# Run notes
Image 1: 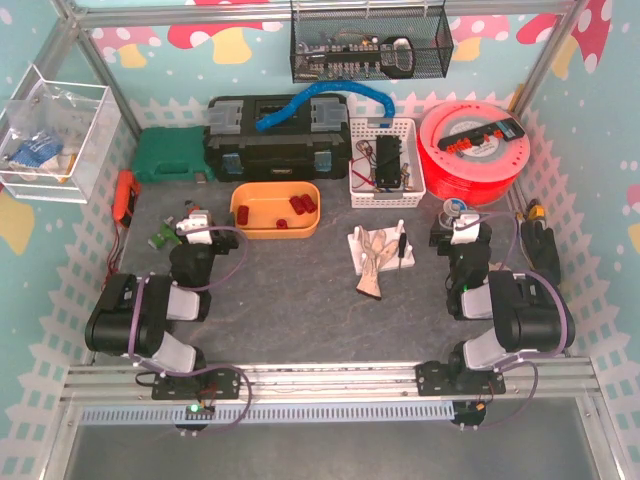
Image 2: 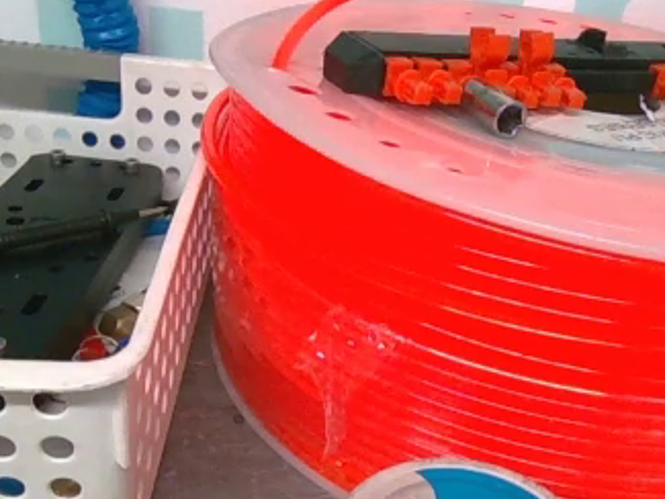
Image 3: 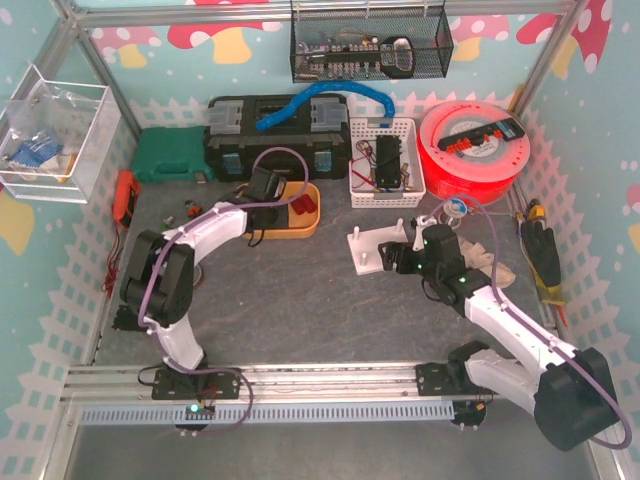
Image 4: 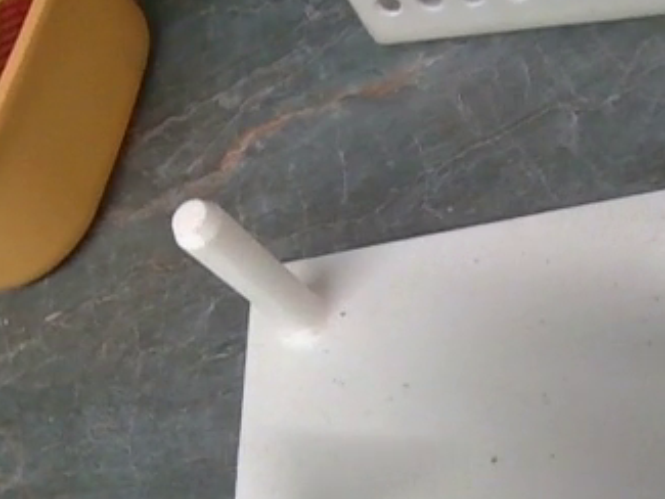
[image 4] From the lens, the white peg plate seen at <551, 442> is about 19 centimeters away.
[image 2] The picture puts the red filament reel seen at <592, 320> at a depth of 20 centimeters.
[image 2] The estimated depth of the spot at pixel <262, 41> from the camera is 32 centimeters.
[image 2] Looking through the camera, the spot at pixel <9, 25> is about 46 centimeters away.
